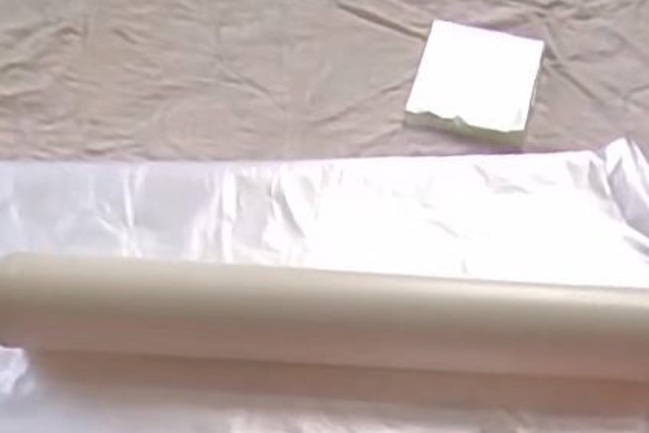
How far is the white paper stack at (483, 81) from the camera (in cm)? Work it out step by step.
Opposite edges: (416, 69), (534, 94)
Physical size ≈ 6.5 cm
Size in pixels = √((534 - 416)² + (94 - 69)²) = 121 px
Focal length ≈ 900 px
Depth = focal length · physical size / size in pixels = 900 · 6.5 / 121 = 48.3 cm
